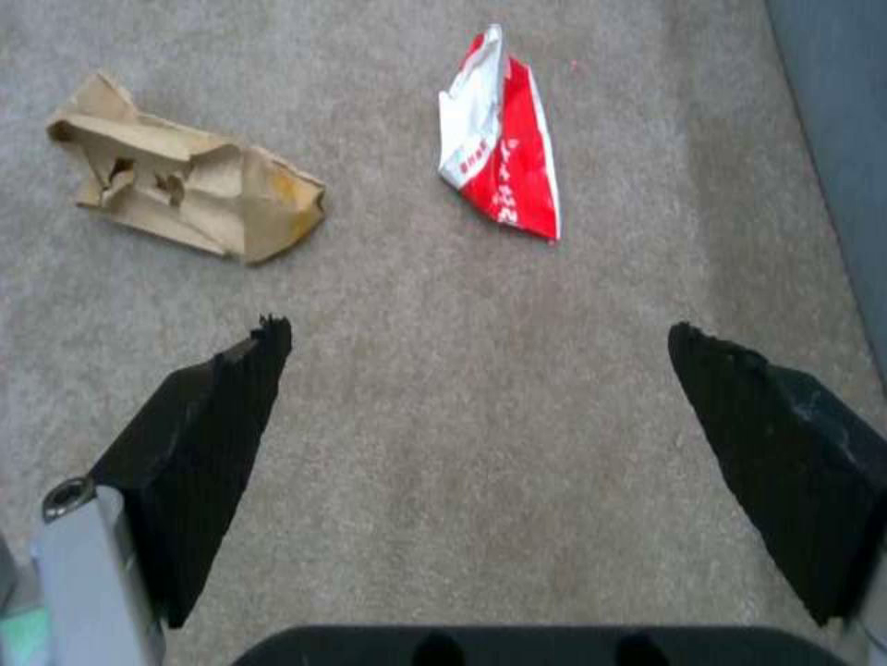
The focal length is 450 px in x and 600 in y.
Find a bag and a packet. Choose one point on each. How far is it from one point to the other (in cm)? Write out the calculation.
Bag: pixel (184, 181), depth: about 31.2 cm
Packet: pixel (501, 147), depth: about 36.2 cm
Difference in the image plane: about 23.0 cm
Depth difference = 36.2 - 31.2 = 5.0 cm
Total distance = sqrt(difference in the image plane^2 + depth difference^2) = sqrt(23.0^2 + 5.0^2) = 23.5 cm
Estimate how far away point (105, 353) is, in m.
0.31
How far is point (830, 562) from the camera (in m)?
0.08
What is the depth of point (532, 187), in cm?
37.5
